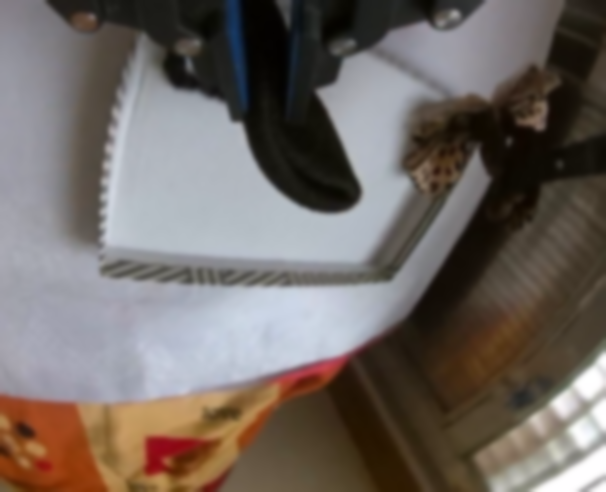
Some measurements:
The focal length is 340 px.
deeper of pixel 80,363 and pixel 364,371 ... Pixel 364,371
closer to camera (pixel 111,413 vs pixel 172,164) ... Pixel 172,164
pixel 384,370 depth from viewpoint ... 736 mm
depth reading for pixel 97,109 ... 188 mm
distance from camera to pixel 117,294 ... 286 mm
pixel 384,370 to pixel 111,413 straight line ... 588 mm
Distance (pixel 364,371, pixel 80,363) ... 644 mm
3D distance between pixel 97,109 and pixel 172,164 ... 73 mm
